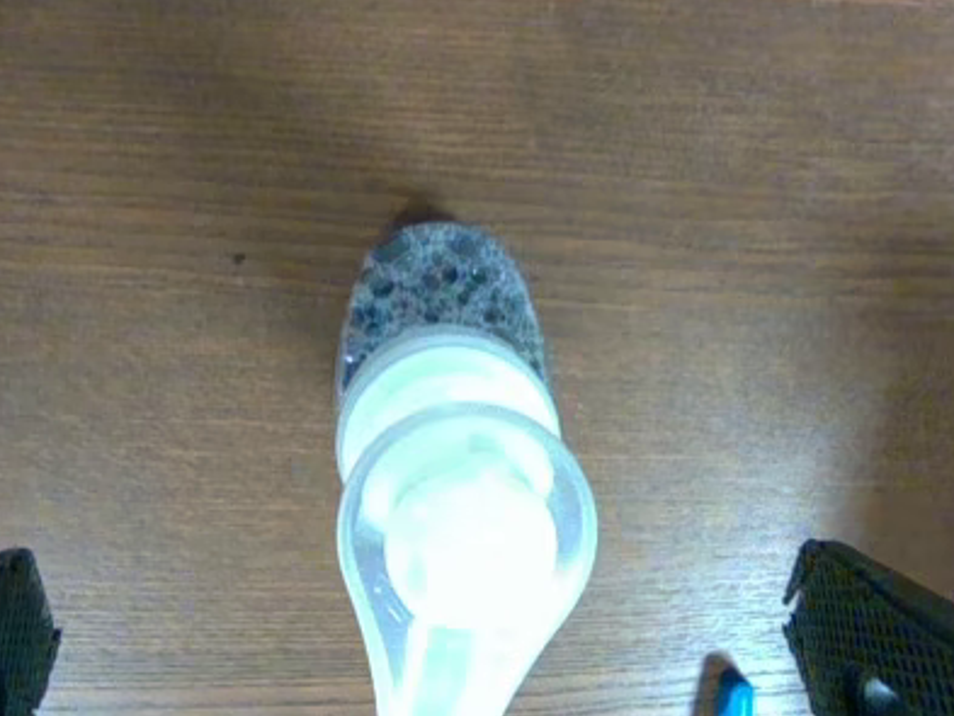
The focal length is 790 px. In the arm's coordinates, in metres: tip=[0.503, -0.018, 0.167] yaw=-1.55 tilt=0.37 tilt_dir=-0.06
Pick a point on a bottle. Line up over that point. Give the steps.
Bottle: pixel (467, 537)
Spot straight below the gripper: (421, 560)
Offset right in the image ≈ 0.006 m
Offset up in the image ≈ 0.003 m
Image right, in the arm's axes = (cos(yaw), sin(yaw)) = (cos(-1.55), sin(-1.55)) = (0.021, -1.000)
Image up, in the arm's axes = (-sin(yaw), cos(yaw)) = (1.000, 0.021)
Move = offset right · image right + offset up · image up = 0.006 · (0.021, -1.000) + 0.003 · (1.000, 0.021) = (0.003, -0.006) m
Target = tip + move = (0.503, -0.018) + (0.003, -0.006) = (0.506, -0.024) m
Distance to move = √(0.003² + (-0.006)²) = 0.007 m
Lined up to begin with (within 0.02 m)? 0.007 < 0.02, so yes
